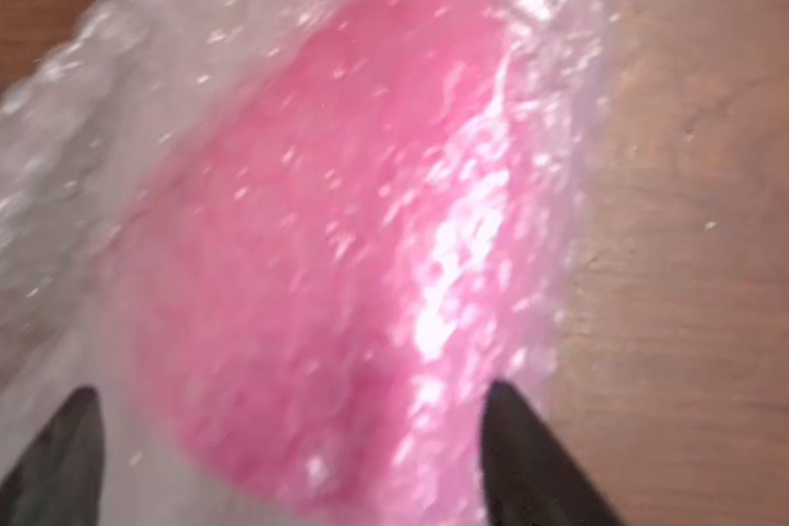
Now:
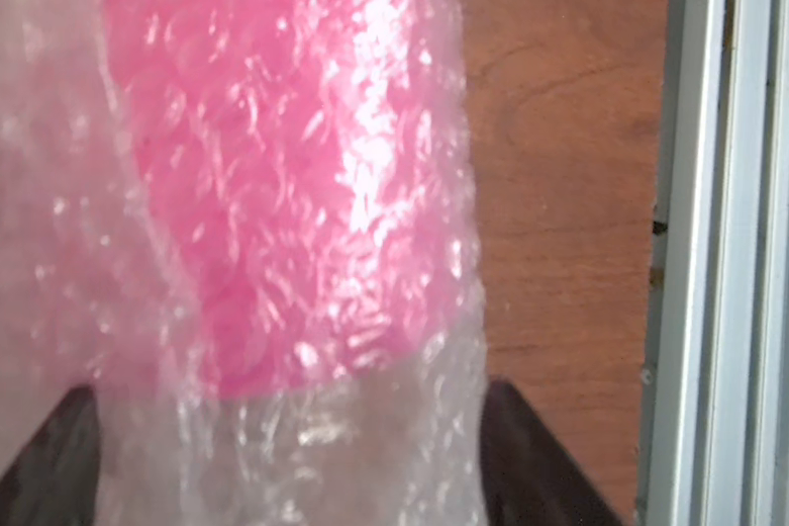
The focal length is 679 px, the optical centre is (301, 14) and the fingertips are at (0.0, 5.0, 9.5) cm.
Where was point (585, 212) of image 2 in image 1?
out of view
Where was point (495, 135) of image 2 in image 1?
[741, 171]
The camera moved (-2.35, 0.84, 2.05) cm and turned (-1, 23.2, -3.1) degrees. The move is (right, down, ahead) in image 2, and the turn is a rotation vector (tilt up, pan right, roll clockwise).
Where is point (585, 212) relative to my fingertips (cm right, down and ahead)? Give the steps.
Match in image 1: out of view, so can't triangulate
Depth by eye ≈ 22.9 cm
Right of the camera ≈ 9.6 cm
Down from the camera ≈ 6.2 cm
Offset = (right, down, depth) − fingertips = (9.6, 6.2, 22.9) − (0.0, 5.0, 9.5) = (9.6, 1.2, 13.4) cm
Would closing now pinch that exact spot? no
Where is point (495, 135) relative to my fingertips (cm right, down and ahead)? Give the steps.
Match in image 1: (741, 171)
Lens distortion: small
Corrected for the turn = (741, 171) rotated by (1, -23.2, 3.1) degrees = (410, 150)
Parallax in x = 410 − 495 = -85 px
Pixels from centre = 410 − 301 = 109 px
Depth = (focal length × move right − pixels from centre × move ahead) / parallax = (679 × (-2.35) − 109 × 2.05) / (-85) = (-1595.65 − 223.45) / (-85) = -1819.1 / (-85) = 21.4 cm
Right of the camera ≈ 6.1 cm
Down from the camera ≈ 3.5 cm
Offset = (right, down, depth) − fingertips = (6.1, 3.5, 21.4) − (0.0, 5.0, 9.5) = (6.1, -1.5, 11.9) cm
Would closing now pinch that exact spot? no
